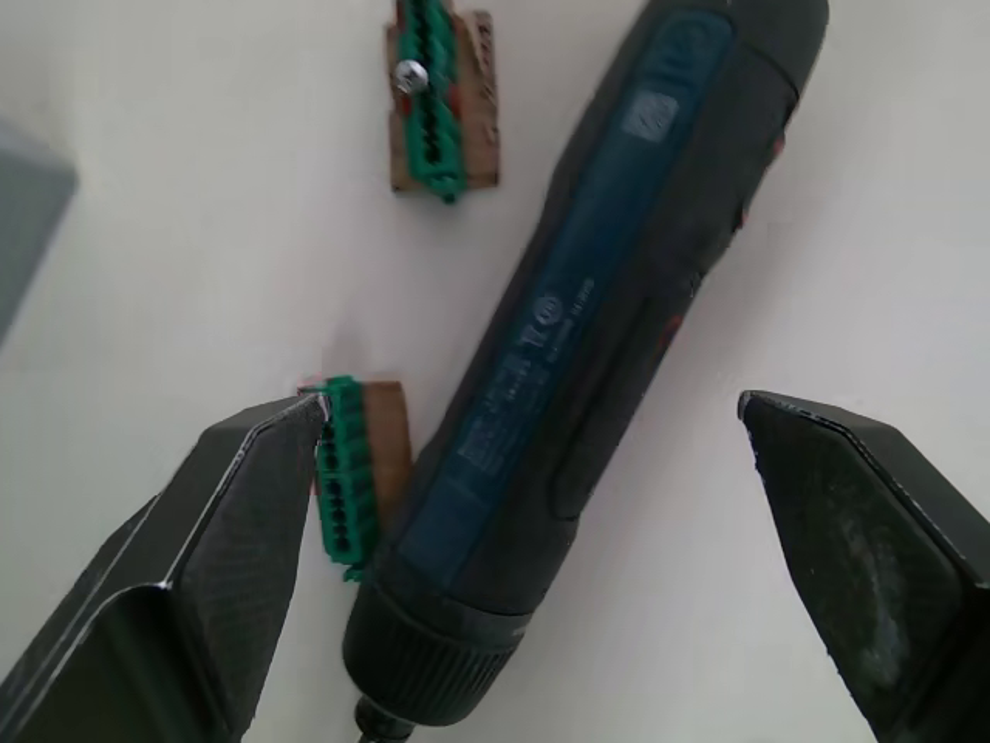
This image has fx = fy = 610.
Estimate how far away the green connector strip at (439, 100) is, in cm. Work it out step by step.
Actual size: about 1.1 cm
Opposite edges: (411, 102), (458, 99)
Apparent size = sqrt((458 - 411)^2 + (102 - 99)^2) = 47 px
Depth = focal length * actual size / apparent size = 610 * 1.1 / 47 = 14.3 cm
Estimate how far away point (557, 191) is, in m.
0.12
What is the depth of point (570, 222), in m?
0.12
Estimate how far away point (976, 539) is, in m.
0.06
